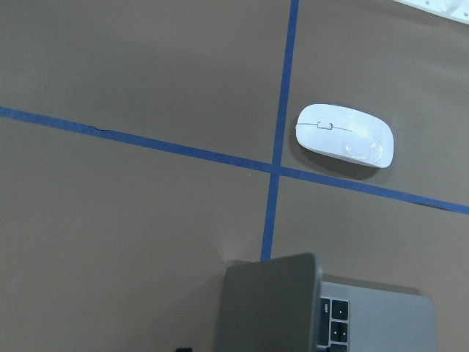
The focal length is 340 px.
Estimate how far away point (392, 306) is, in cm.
33.2
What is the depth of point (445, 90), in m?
0.427
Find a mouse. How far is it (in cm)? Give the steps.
Pixel: (349, 135)
Opposite edges: (297, 120), (393, 146)
Apparent size = √((393 - 297)² + (146 - 120)²) = 99 px
True size ≈ 11.0 cm
Depth = focal length × true size / apparent size = 340 × 11.0 / 99 = 37.8 cm
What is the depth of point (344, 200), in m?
0.361
